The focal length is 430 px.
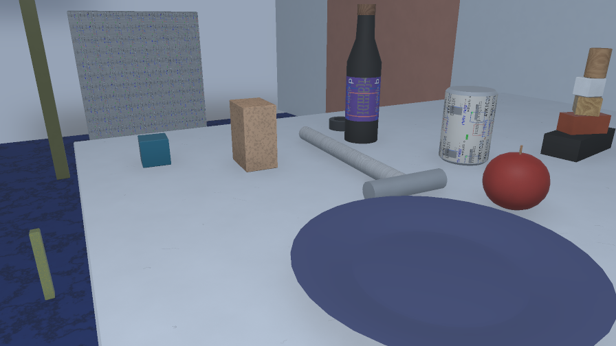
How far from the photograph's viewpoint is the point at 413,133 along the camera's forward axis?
32.42 inches

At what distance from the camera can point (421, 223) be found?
0.444m

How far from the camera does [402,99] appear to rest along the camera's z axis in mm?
1799

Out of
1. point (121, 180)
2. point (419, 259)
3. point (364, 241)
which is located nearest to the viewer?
point (419, 259)

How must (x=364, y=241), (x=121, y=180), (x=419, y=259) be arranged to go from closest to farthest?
1. (x=419, y=259)
2. (x=364, y=241)
3. (x=121, y=180)

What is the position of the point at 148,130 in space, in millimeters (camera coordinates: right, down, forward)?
(-803, -216, 2143)

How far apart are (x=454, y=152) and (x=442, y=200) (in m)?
0.195

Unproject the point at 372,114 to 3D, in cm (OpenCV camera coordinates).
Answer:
(11.2, -10.2, 74.1)

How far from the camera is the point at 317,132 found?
726 mm

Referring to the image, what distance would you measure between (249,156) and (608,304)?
0.441 metres

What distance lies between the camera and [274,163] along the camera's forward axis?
0.627m

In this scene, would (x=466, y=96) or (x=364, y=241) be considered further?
(x=466, y=96)

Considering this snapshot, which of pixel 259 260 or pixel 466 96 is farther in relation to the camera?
pixel 466 96

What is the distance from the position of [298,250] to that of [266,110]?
280 mm

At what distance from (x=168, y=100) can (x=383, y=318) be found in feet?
6.732

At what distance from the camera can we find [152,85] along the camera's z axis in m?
2.091

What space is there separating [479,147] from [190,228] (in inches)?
16.88

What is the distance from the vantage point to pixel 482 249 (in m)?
0.400

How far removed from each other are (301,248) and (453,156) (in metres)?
0.364

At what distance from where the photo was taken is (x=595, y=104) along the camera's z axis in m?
0.666

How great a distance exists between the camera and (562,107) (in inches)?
42.14

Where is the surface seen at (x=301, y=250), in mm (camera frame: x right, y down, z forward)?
(-6, 67, 370)
